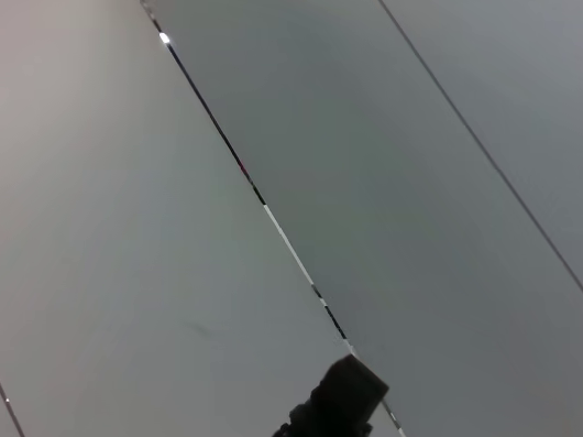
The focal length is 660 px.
### I need to know which is nearer the camera, the point at (448,183) or the point at (272,157). Return JSON.
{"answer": "point at (448,183)"}

### The point at (272,157) is how far from the point at (315,185)? Use centimeters. Return JSON.
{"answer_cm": 8.3}

### Compute the norm of the vector from the point at (448,183) to the point at (327,175). Use centimeters. Return JSON.
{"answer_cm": 17.7}

